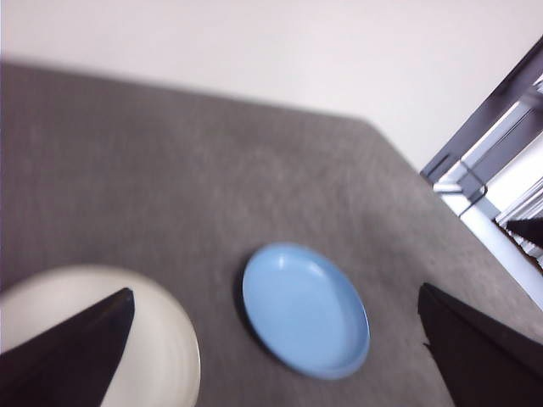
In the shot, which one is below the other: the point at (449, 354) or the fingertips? The point at (449, 354)
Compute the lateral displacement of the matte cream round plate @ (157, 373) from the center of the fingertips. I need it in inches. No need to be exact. Left: 5 inches
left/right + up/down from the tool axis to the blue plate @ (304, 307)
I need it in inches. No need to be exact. Right: 1 inch, then down: 10 inches
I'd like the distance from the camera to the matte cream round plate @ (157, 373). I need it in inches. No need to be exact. ~15 inches
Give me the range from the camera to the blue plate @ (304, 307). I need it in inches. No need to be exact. ~21 inches
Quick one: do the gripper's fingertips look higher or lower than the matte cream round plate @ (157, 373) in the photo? Higher
